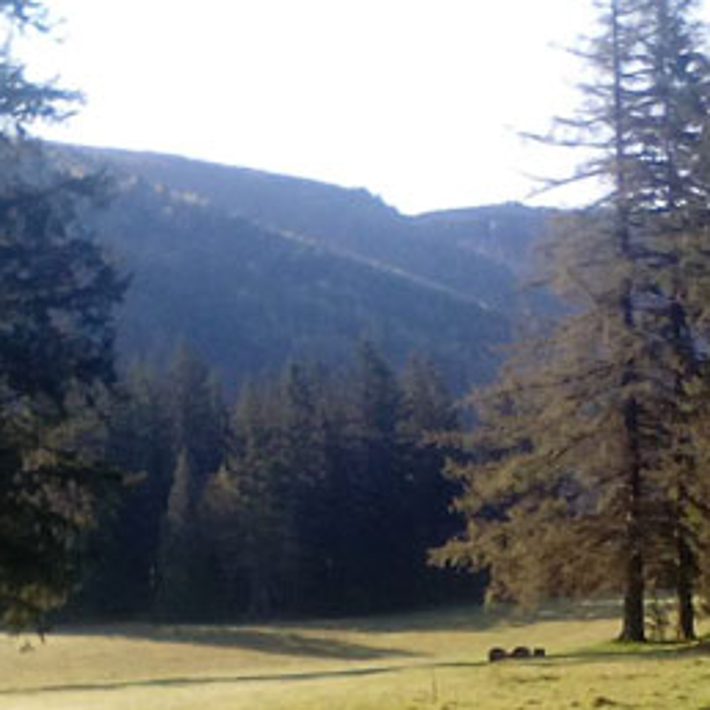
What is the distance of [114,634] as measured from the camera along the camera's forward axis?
62445mm

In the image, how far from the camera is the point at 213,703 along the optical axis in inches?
742

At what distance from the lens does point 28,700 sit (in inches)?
890

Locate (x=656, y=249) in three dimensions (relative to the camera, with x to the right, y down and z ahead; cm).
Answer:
(653, -229, 3645)

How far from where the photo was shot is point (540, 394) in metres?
36.8

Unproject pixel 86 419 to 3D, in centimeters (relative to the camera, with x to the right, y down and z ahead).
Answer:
(-449, 109, 2825)

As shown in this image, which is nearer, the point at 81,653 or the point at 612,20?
the point at 612,20

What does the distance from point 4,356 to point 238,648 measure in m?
30.0

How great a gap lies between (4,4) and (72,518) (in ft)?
26.9

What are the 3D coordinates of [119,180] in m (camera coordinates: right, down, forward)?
(-3.84, -2.85, 27.56)

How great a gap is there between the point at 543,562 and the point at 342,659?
16.6m

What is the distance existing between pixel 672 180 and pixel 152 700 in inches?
783

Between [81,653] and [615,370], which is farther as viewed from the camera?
[81,653]

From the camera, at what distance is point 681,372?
1404 inches

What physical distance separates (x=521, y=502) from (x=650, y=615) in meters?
3.88

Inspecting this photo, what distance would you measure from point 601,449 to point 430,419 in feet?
136

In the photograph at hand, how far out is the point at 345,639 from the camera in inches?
2342

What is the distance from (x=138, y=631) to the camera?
6378cm

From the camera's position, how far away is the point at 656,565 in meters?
35.4

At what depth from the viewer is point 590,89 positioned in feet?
120
